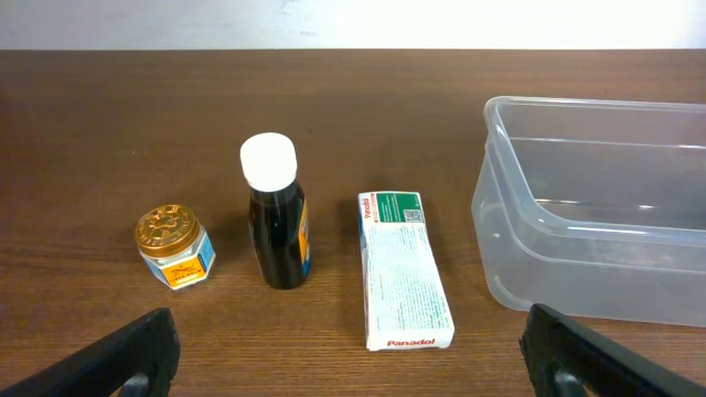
need distance the white cap at (268, 154) to the container at (589, 199)
Give it in cm. Digits only. Answer: 29.1
how wide would u say the white cap is
Give it in cm. Digits only. Answer: 2.9
Next: the small gold-lidded jar or the white cap, which is closer to the camera? Answer: white cap
What is the longest measurement of the small gold-lidded jar? Give it in cm. Digits only. Answer: 5.8
